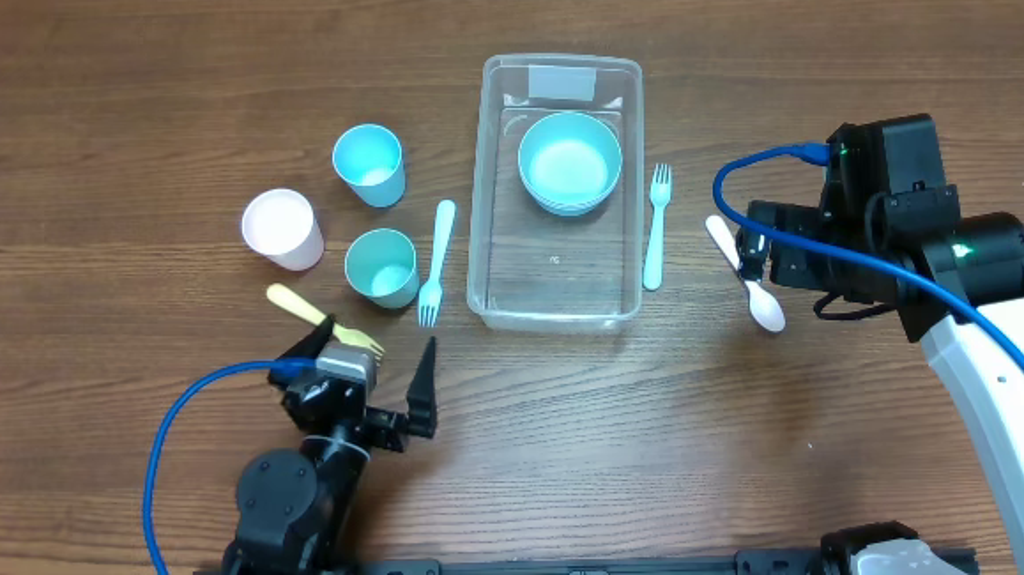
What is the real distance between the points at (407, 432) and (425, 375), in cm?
6.1
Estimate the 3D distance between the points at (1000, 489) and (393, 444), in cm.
46.8
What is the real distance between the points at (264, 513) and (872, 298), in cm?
43.5
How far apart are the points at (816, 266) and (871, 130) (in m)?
0.131
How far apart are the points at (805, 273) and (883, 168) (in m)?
0.137
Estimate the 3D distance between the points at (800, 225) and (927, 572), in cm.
27.7
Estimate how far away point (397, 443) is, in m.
0.701
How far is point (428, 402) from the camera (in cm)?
68.1
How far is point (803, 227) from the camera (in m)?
0.648
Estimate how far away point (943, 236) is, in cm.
48.0
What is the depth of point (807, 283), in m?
0.651
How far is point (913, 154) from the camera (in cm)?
52.7
